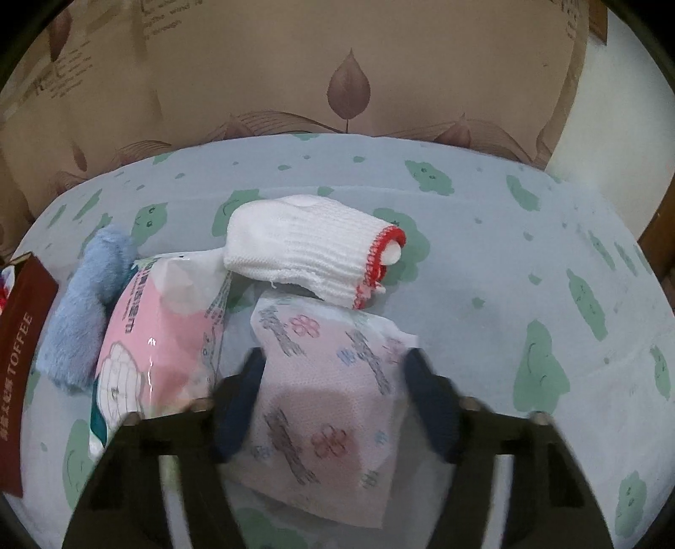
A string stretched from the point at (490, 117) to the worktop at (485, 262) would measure 23 cm.
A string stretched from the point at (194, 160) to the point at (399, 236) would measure 29 cm.
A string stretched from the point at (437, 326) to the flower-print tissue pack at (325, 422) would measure 8 cm.
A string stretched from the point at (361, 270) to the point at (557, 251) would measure 21 cm.
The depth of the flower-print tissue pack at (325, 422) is 9 cm.
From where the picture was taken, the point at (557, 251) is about 18 cm away.
